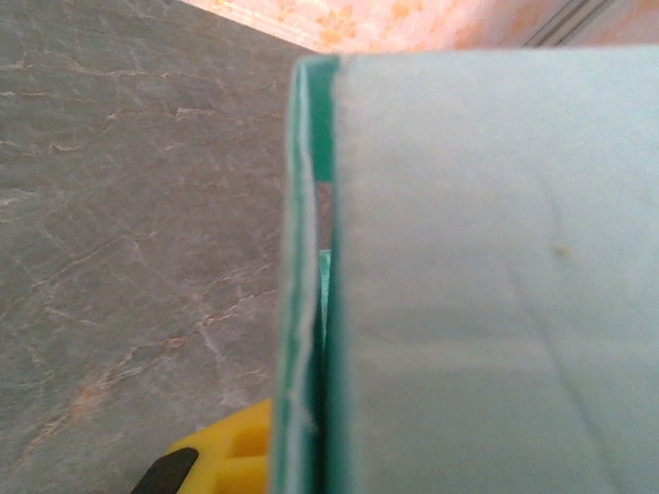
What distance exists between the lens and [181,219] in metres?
0.248

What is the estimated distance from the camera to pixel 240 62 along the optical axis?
38.0 centimetres

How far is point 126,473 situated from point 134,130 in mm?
202

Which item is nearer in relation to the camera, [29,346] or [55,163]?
[29,346]

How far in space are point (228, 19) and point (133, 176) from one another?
255mm

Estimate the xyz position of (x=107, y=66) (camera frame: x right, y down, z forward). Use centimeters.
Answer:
(-15.2, -12.7, 28.1)

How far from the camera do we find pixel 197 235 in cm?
24.9

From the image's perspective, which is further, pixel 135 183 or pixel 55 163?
pixel 135 183

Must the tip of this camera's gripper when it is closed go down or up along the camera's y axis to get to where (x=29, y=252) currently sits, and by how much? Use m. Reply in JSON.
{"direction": "up", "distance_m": 0.032}

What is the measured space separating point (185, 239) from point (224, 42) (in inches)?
9.36

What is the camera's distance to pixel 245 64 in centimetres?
38.5

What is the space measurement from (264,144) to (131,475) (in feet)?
0.814

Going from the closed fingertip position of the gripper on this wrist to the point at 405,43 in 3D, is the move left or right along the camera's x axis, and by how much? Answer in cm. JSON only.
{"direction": "right", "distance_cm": 10.7}

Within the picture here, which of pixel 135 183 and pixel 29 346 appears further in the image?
pixel 135 183

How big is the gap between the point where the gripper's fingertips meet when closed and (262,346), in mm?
147

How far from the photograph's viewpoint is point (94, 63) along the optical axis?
0.275 m

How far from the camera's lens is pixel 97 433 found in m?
0.167

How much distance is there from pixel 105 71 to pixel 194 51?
9.4 cm

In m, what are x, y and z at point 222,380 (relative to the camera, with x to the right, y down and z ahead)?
(-0.053, 0.069, 0.209)

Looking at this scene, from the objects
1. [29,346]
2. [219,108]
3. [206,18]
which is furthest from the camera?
[206,18]

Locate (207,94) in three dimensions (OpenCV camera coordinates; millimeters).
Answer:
(-95, -125, 328)

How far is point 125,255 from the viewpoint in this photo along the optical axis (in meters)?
0.215

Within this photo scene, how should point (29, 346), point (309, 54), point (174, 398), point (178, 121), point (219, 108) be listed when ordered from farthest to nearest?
point (309, 54)
point (219, 108)
point (178, 121)
point (174, 398)
point (29, 346)

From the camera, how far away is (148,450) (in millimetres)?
174

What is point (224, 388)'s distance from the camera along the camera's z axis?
0.208 m

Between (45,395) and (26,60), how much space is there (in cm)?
20.5

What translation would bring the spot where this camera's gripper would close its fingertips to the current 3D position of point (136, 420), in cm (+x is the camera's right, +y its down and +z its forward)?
(-8.4, 4.1, 8.4)
